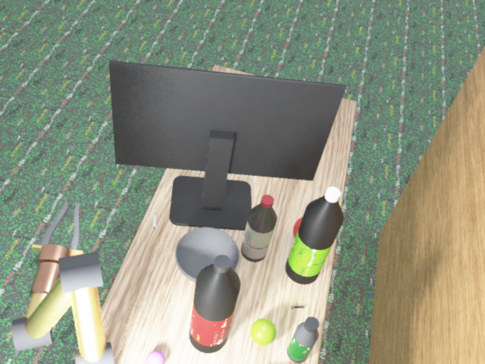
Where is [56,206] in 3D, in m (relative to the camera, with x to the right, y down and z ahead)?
(-0.761, 0.101, 2.209)

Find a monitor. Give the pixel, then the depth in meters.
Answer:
(218,133), 1.262 meters

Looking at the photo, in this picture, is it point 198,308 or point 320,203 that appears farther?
point 320,203

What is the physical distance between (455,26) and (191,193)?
280.0 cm

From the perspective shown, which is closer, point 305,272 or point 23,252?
point 305,272

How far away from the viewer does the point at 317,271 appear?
4.311ft

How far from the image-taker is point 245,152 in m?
1.324

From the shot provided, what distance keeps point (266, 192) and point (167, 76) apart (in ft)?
1.690

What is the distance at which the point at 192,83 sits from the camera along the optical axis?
1.162 m

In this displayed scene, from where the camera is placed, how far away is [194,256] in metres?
1.356

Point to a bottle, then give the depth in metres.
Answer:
(303, 340), 1.137 metres

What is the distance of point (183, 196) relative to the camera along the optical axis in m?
1.470

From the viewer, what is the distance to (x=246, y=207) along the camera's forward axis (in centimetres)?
147.5

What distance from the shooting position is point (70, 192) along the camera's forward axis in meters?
2.264

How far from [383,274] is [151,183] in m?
1.041

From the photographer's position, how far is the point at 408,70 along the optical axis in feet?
10.388

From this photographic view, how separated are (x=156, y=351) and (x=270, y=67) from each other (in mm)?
2134

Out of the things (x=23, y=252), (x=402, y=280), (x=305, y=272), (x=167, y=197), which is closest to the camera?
(x=305, y=272)

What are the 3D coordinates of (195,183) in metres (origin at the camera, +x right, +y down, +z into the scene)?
(-0.130, 0.005, 1.505)
